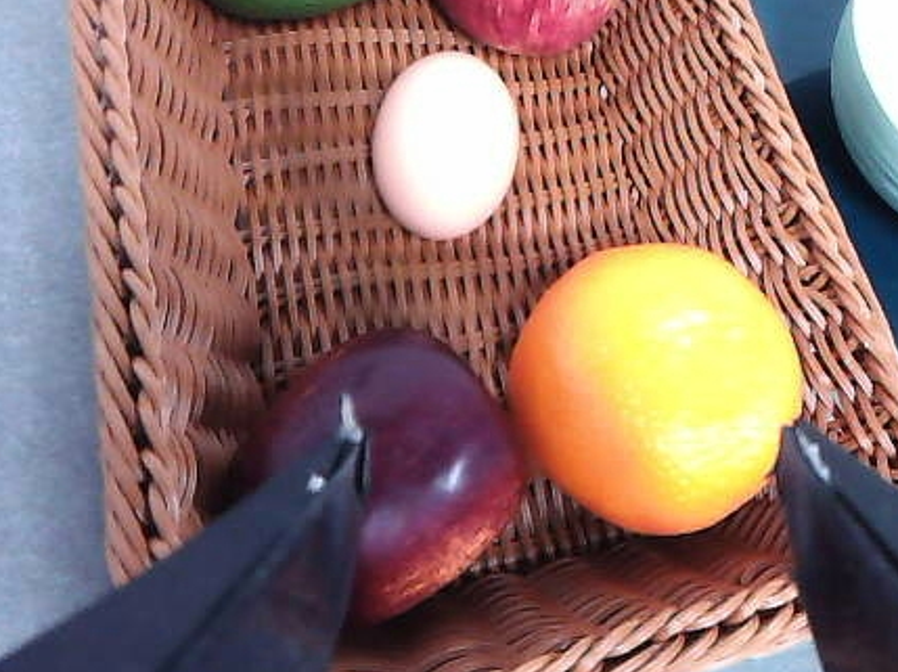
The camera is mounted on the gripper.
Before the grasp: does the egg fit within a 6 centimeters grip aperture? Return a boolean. true
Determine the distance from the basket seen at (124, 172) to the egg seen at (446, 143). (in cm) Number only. 8.4
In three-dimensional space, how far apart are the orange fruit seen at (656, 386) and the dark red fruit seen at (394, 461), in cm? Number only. 6.5
